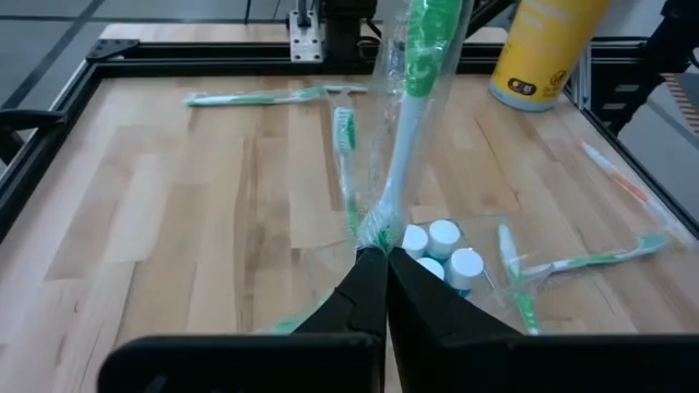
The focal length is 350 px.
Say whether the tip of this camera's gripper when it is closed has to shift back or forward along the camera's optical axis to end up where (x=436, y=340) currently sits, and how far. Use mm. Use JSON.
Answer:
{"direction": "back", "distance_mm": 51}

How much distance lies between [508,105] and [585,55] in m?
0.143

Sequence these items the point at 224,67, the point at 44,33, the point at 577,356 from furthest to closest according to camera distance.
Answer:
the point at 44,33
the point at 224,67
the point at 577,356

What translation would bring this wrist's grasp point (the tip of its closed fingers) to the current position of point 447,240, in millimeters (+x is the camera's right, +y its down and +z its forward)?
(58, 10, 144)

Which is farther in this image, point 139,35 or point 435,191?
point 139,35

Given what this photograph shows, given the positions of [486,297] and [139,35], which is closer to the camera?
[486,297]

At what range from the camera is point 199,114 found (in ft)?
1.574

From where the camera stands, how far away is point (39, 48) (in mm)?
2161

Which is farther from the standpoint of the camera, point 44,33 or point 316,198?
point 44,33

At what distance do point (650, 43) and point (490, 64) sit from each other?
0.333 m

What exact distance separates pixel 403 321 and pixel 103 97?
0.573 metres

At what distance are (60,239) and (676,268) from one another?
62.3 centimetres

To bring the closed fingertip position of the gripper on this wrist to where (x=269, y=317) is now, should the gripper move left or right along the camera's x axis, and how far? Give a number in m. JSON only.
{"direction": "left", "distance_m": 0.082}

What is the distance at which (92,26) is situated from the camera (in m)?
2.392

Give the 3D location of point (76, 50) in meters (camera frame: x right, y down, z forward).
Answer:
(-1.710, -0.926, 2.169)

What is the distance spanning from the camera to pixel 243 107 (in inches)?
19.59

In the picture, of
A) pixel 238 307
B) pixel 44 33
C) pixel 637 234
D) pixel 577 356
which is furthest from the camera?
pixel 44 33

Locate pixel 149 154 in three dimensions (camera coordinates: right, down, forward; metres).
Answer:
(-0.246, -0.055, 0.425)

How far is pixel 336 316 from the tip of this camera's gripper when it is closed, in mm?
47

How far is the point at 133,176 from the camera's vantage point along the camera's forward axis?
15.72 inches

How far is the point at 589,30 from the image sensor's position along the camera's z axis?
17.68 inches

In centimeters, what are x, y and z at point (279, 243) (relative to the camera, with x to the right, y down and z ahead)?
(-7.4, 4.4, 35.5)

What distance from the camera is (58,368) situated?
267mm

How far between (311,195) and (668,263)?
38.7 centimetres

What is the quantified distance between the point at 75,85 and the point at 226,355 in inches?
23.70

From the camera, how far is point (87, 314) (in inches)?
11.61

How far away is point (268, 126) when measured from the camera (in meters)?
0.474
